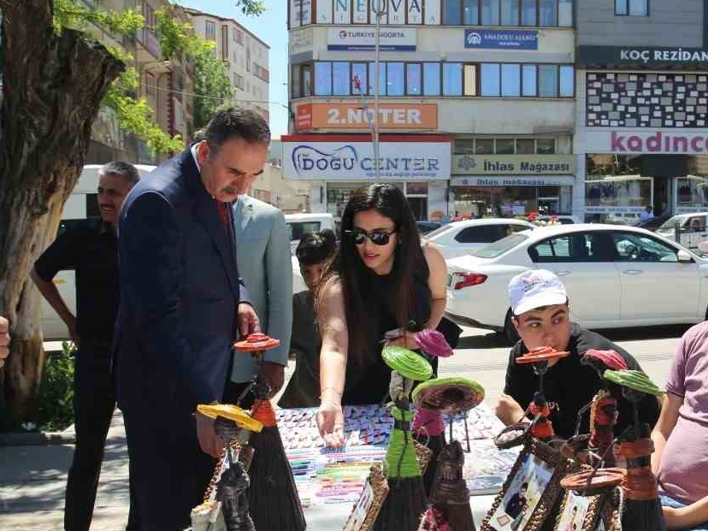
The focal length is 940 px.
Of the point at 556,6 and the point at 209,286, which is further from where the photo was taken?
the point at 556,6

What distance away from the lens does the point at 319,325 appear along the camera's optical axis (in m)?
3.79

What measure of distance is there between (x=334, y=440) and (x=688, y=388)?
128 cm

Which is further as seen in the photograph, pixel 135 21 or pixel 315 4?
pixel 315 4

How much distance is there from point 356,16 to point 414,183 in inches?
282

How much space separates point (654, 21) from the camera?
38151mm

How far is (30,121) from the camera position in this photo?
7259mm

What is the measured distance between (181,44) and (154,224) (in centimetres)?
636

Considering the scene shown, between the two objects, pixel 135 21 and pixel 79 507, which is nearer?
pixel 79 507

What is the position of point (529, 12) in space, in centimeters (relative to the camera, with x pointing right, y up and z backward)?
(720, 1031, -3875)

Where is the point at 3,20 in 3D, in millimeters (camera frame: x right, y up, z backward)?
(-2661, 1857, -7477)

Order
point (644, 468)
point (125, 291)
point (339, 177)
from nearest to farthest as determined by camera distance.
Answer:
point (644, 468) → point (125, 291) → point (339, 177)

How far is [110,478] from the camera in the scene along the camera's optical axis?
6611mm

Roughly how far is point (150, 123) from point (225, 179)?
649cm

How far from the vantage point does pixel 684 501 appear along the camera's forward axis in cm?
312

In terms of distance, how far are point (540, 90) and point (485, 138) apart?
2.97 metres

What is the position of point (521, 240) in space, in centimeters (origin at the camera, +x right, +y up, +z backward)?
(223, 33, -1250)

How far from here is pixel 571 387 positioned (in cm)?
319

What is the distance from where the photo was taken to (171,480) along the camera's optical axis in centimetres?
294

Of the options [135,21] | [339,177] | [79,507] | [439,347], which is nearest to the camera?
[439,347]

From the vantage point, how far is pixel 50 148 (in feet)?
23.9

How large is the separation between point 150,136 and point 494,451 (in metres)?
6.82

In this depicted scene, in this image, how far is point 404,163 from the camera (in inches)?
1458
